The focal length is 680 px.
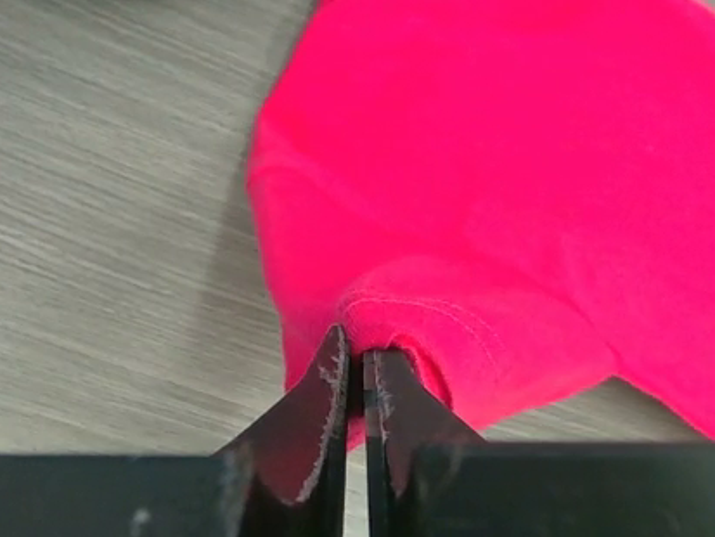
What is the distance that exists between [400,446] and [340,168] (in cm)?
25.6

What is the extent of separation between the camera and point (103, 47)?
0.336 metres

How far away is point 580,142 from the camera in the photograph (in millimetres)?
385

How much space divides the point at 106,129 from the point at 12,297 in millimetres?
89

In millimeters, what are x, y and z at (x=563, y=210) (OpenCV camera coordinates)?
(113, -32, 369)

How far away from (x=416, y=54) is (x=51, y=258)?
8.22 inches

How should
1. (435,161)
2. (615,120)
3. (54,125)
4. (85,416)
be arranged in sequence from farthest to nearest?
(615,120), (435,161), (54,125), (85,416)

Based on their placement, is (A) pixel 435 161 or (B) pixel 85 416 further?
(A) pixel 435 161

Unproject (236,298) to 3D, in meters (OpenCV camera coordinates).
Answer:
(-0.056, 0.014, 0.320)

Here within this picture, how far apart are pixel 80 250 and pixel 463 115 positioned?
203 millimetres

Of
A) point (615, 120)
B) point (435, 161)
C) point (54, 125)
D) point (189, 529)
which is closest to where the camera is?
point (189, 529)

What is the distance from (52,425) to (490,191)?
9.22 inches

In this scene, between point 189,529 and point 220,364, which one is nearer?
point 189,529

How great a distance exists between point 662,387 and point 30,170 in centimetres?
33.1

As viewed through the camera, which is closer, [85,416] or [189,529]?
[189,529]

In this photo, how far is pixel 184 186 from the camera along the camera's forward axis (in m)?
0.328

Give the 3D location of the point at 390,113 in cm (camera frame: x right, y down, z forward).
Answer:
(1.7, -8.0, 35.0)

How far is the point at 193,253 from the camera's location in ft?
1.051

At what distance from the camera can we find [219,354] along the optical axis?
0.311m

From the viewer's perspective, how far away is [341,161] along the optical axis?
1.092 feet

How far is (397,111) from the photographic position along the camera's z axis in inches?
13.82

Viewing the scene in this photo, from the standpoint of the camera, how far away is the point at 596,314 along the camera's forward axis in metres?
0.354

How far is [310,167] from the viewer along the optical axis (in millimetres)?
321
